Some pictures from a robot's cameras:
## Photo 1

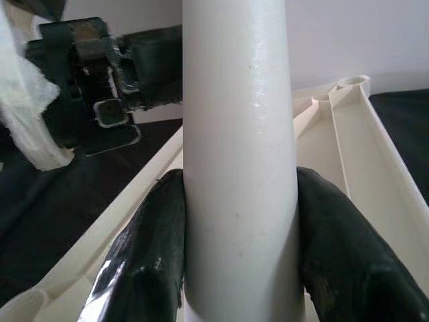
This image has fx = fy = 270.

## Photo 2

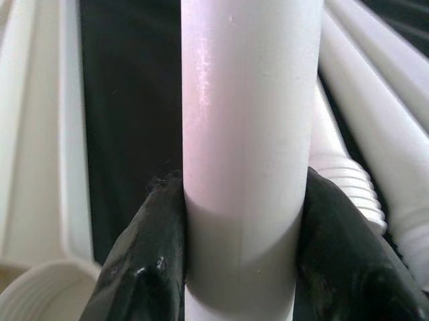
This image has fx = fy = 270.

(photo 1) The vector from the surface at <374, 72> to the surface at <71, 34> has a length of 0.539 meters.
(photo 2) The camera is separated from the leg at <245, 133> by 0.062 meters.
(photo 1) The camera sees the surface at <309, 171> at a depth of 0.083 meters.
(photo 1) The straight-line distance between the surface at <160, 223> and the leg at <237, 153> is 0.026 meters.
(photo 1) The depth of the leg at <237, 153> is 0.072 meters.
